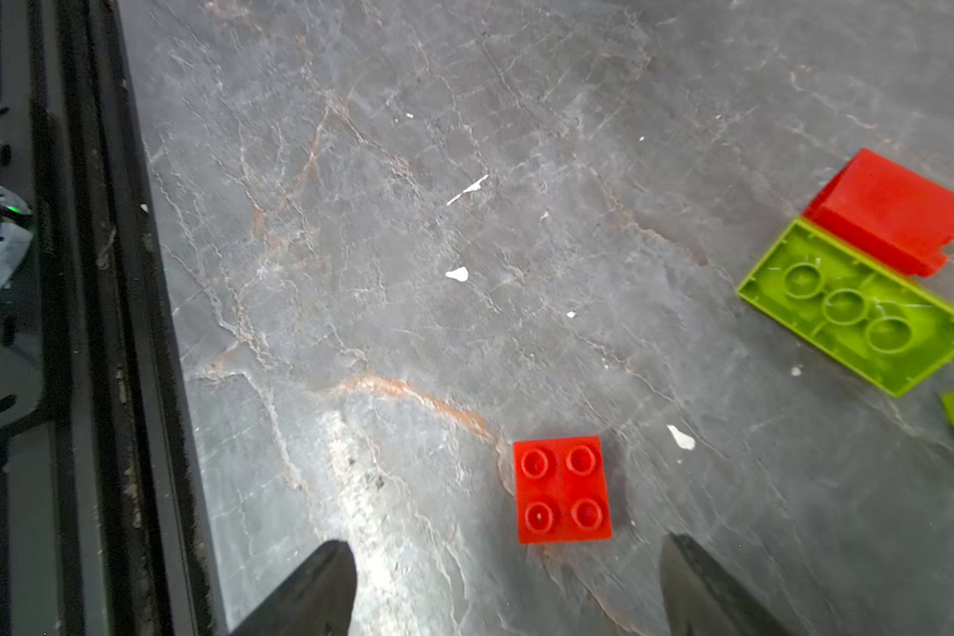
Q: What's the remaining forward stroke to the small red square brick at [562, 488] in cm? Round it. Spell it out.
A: Four centimetres.
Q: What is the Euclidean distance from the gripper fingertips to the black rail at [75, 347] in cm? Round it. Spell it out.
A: Twenty-three centimetres.
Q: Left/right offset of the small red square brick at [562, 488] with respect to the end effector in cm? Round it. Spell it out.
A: Right: two centimetres.
